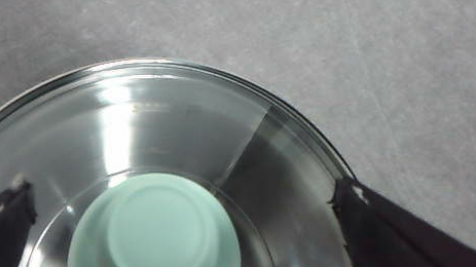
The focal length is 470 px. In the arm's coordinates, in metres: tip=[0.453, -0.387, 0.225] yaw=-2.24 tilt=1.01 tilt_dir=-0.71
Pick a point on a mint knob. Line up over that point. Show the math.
Mint knob: pixel (154, 244)
Spot straight below the gripper: (189, 195)
Gap right in the picture ≈ -0.009 m
Gap up in the picture ≈ -0.012 m
Picture right, in the arm's axes = (cos(yaw), sin(yaw)) = (cos(-2.24), sin(-2.24)) = (-0.620, -0.784)
Picture up, in the arm's axes = (-sin(yaw), cos(yaw)) = (0.784, -0.620)
Move = gap right × picture right + gap up × picture up = -0.009 × (-0.620, -0.784) + (-0.012) × (0.784, -0.620) = (-0.004, 0.014) m
New position = tip + move = (0.453, -0.387) + (-0.004, 0.014) = (0.449, -0.373) m
Distance to move = √((-0.004)² + 0.014²) = 0.015 m
Lined up before moving (within 0.02 m)? 0.015 < 0.02, so yes
